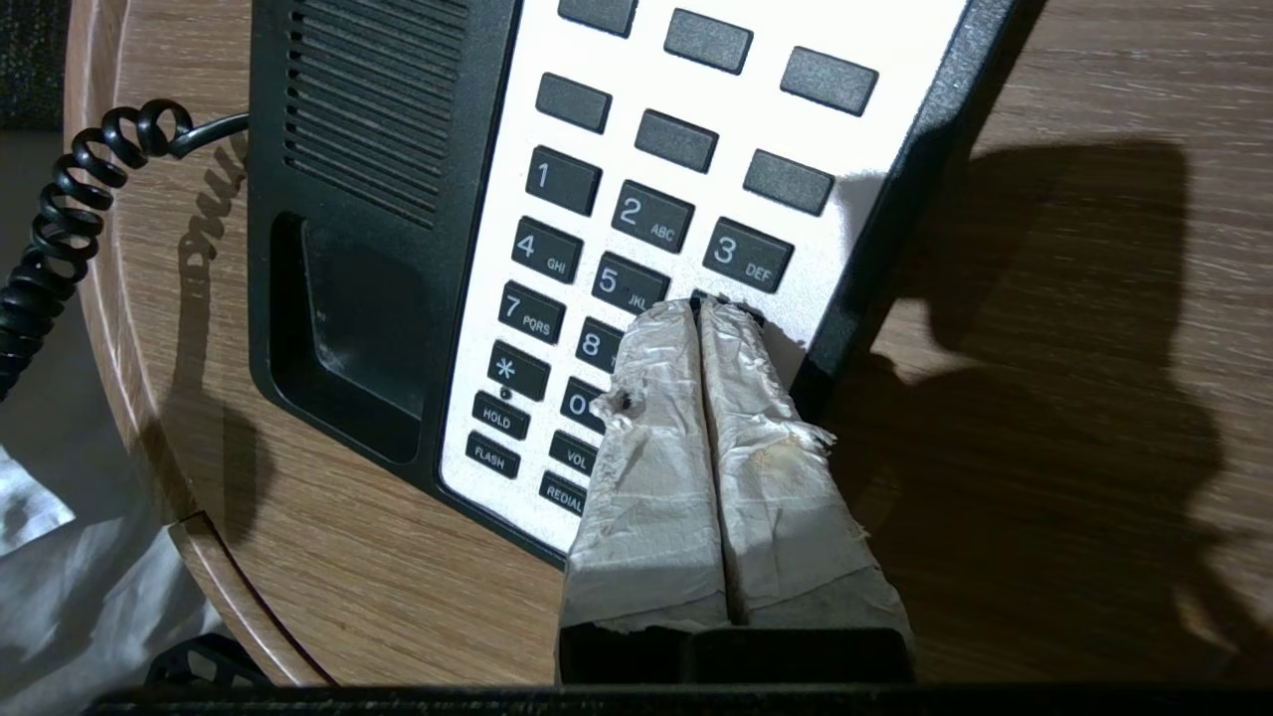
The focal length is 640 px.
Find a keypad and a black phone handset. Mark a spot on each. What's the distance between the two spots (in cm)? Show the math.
Keypad: at (651, 215), depth: about 12.6 cm
Black phone handset: at (37, 291), depth: about 19.6 cm
Gap in the image plane: about 19.1 cm
Depth gap = 19.6 - 12.6 = 7.0 cm
Straight-line distance = sqrt(gap in the image plane^2 + depth gap^2) = sqrt(19.1^2 + 7.0^2) = 20.3 cm
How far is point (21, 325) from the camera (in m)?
0.20
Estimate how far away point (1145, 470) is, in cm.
13.7
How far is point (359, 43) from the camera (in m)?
0.14
